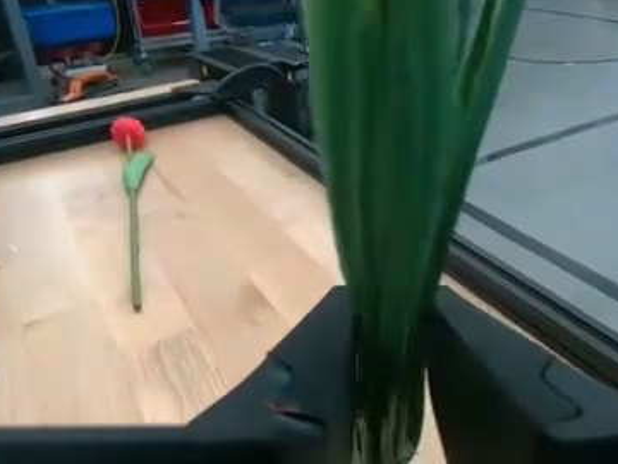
which one is more distant the point at (x=541, y=81) or the point at (x=445, y=427)
Use a full sentence. For the point at (x=541, y=81) versus the point at (x=445, y=427), the deeper object is the point at (x=541, y=81).
which one is more distant the point at (x=541, y=131) or the point at (x=40, y=134)
Use a full sentence. For the point at (x=541, y=131) versus the point at (x=40, y=134), the deeper object is the point at (x=541, y=131).
which one is more distant the point at (x=62, y=67) or the point at (x=59, y=193)
Use a full sentence. For the point at (x=62, y=67) versus the point at (x=59, y=193), the deeper object is the point at (x=62, y=67).
Tell me the distance from the viewpoint to the point at (x=28, y=47). Answer in a sentence. The distance between the camera and the point at (x=28, y=47) comes out to 249 cm.
Q: distance between the point at (x=62, y=67) and the point at (x=28, y=47)? Use a full sentence. Measured point to point, the point at (x=62, y=67) and the point at (x=28, y=47) are 130 cm apart.
